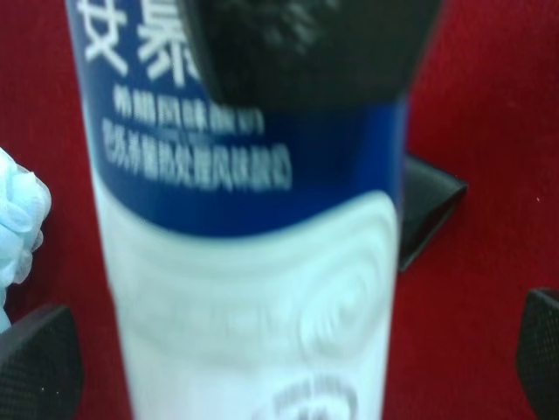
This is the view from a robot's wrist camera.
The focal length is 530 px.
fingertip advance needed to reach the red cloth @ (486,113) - 27.3cm
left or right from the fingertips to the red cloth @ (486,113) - Right
